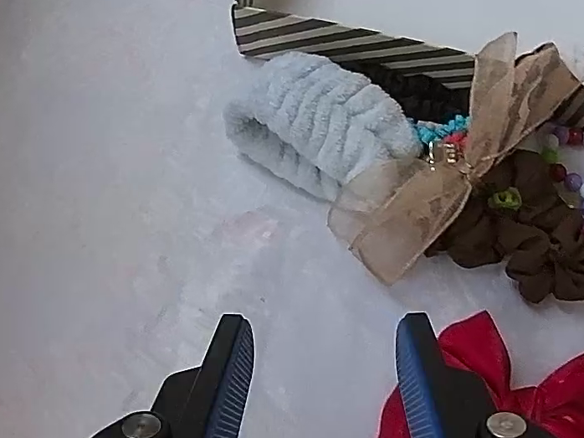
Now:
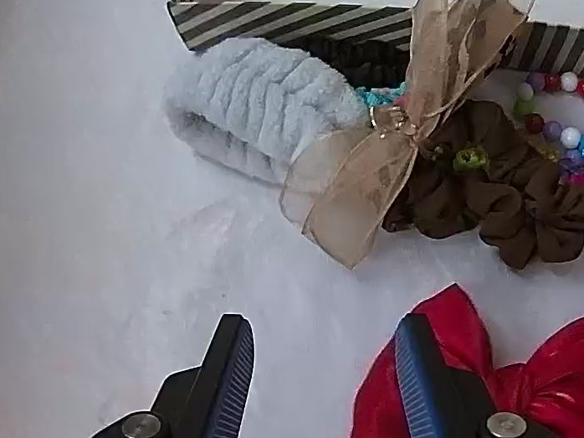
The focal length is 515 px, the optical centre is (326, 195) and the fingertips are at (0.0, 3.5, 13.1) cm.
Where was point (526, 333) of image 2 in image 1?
[537, 360]
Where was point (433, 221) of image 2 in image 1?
[470, 252]
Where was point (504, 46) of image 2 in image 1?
[558, 106]
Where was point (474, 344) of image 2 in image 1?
[497, 367]
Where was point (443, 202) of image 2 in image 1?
[481, 236]
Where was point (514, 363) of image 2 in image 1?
[529, 386]
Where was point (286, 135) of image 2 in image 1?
[346, 155]
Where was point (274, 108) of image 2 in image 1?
[337, 128]
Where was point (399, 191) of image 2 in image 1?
[449, 223]
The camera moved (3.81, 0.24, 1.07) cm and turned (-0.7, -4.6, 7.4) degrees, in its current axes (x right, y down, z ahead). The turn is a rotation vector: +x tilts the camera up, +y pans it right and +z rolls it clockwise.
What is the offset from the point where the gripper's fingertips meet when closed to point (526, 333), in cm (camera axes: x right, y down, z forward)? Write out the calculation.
Same point in image 1: (537, 360)
Lens distortion: too large to triangulate
Depth by eye ≈ 18.8 cm
Right of the camera ≈ 7.9 cm
Down from the camera ≈ 5.5 cm
From the fingertips = (right, down, depth) - fingertips = (7.9, 5.5, 18.8) - (0.0, 3.5, 13.1) = (7.9, 2.0, 5.7) cm
Between the fingers? no
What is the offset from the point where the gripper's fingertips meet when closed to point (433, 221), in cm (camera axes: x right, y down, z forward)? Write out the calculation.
Same point in image 1: (470, 252)
Lens distortion: small
Corrected for the turn = (470, 252) rotated by (0.7, 4.6, -7.4) degrees = (521, 225)
Parallax in x = 521 - 433 = 88 px
Pixels from centre = 521 - 326 = 195 px
Depth = (focal length × move right - pixels from centre × move ahead) / parallax = (515 × 3.81 - 195 × 1.07) / 88 = (1962.15 - 208.65) / 88 = 1753.5 / 88 = 19.9 cm
Right of the camera = (x - centre x) × depth / focal length = (433 - 326) × 19.9 / 515 = 4.1 cm
Down from the camera = (y - centre y) × depth / focal length = (221 - 195) × 19.9 / 515 = 1.0 cm
From the fingertips = (right, down, depth) - fingertips = (4.1, 1.0, 19.9) - (0.0, 3.5, 13.1) = (4.1, -2.5, 6.8) cm
Between the fingers? no
